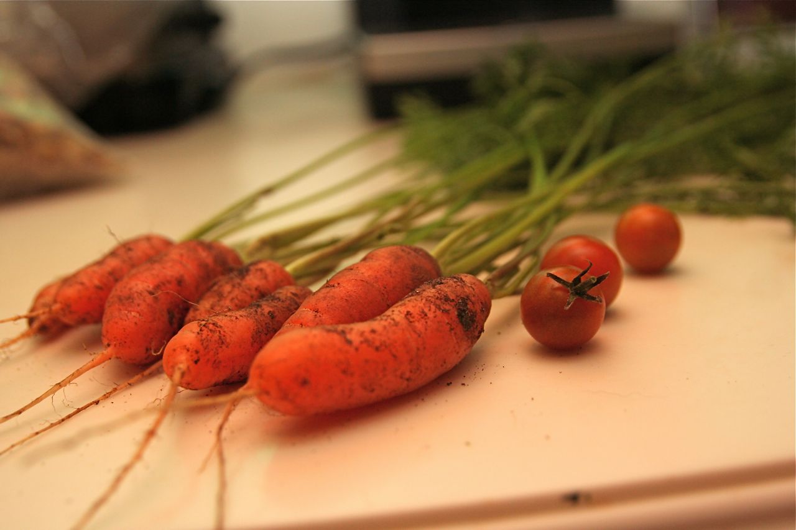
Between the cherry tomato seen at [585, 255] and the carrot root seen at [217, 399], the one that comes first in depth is the carrot root.
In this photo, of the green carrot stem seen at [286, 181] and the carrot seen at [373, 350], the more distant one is the green carrot stem.
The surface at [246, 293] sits 31.2 centimetres from the camera.
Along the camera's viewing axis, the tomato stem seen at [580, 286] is 28.7 centimetres out.
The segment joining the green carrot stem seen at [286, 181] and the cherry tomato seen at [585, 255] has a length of 14.8 centimetres.
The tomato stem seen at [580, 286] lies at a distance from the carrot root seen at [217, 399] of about 10.6 centimetres.
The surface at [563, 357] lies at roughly 29.7 centimetres from the camera.
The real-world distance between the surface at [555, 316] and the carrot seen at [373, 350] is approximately 5.7 centimetres.
